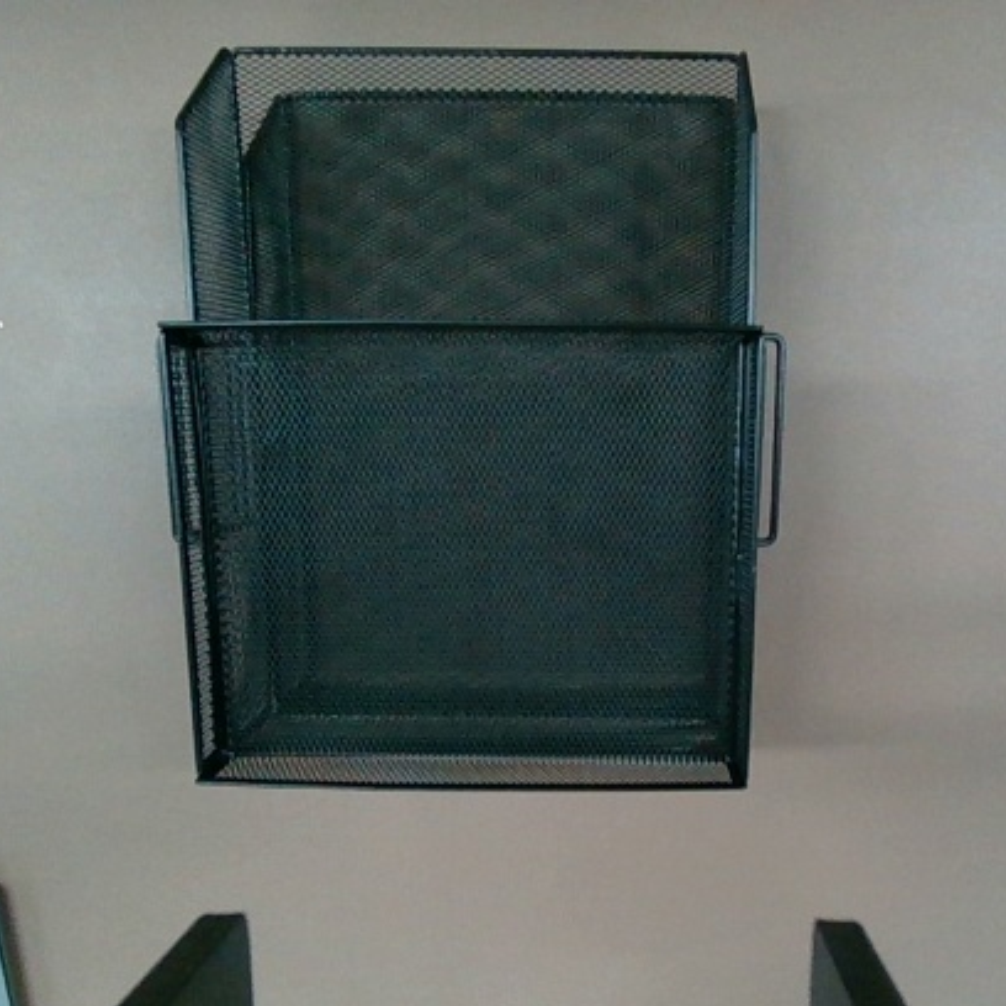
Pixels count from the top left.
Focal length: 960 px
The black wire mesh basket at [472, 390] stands 5.4 in high.
